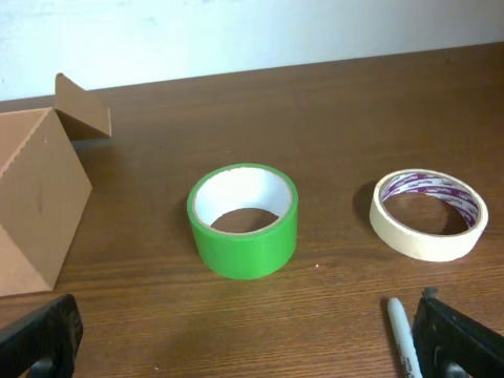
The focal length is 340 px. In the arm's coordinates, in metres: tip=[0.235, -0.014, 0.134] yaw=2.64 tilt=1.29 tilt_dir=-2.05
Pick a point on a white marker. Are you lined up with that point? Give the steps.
White marker: pixel (402, 338)
Going straight down, the gripper lands: below the picture
Gap right in the picture ≈ 0.093 m
Gap up in the picture ≈ 0.058 m
Picture right, in the arm's axes = (cos(yaw), sin(yaw)) = (cos(2.64), sin(2.64)) = (-0.877, 0.481)
Picture up, in the arm's axes = (-sin(yaw), cos(yaw)) = (-0.481, -0.877)
Move = gap right × picture right + gap up × picture up = 0.093 × (-0.877, 0.481) + 0.058 × (-0.481, -0.877) = (-0.109, -0.006) m
New position = tip + move = (0.235, -0.014) + (-0.109, -0.006) = (0.126, -0.020) m
Distance to move = √((-0.109)² + (-0.006)²) = 0.109 m
Lined up (within 0.02 m)? 0.109 ≥ 0.02, so no
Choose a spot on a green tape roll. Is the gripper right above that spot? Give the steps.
Green tape roll: pixel (243, 249)
Going straight down, the gripper lands: below the picture
Gap right in the picture ≈ -0.012 m
Gap up in the picture ≈ 0.112 m
Picture right, in the arm's axes = (cos(yaw), sin(yaw)) = (cos(2.64), sin(2.64)) = (-0.877, 0.481)
Picture up, in the arm's axes = (-sin(yaw), cos(yaw)) = (-0.481, -0.877)
Move = gap right × picture right + gap up × picture up = -0.012 × (-0.877, 0.481) + 0.112 × (-0.481, -0.877) = (-0.043, -0.104) m
New position = tip + move = (0.235, -0.014) + (-0.043, -0.104) = (0.192, -0.118) m
Distance to move = √((-0.043)² + (-0.104)²) = 0.113 m
Lined up (within 0.02 m)? 0.113 ≥ 0.02, so no
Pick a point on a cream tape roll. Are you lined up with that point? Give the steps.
Cream tape roll: pixel (429, 242)
Going straight down, the gripper lands: below the picture
Gap right in the picture ≈ 0.132 m
Gap up in the picture ≈ 0.125 m
Picture right, in the arm's axes = (cos(yaw), sin(yaw)) = (cos(2.64), sin(2.64)) = (-0.877, 0.481)
Picture up, in the arm's axes = (-sin(yaw), cos(yaw)) = (-0.481, -0.877)
Move = gap right × picture right + gap up × picture up = 0.132 × (-0.877, 0.481) + 0.125 × (-0.481, -0.877) = (-0.176, -0.046) m
New position = tip + move = (0.235, -0.014) + (-0.176, -0.046) = (0.059, -0.060) m
Distance to move = √((-0.176)² + (-0.046)²) = 0.182 m
Lined up (within 0.02 m)? 0.182 ≥ 0.02, so no
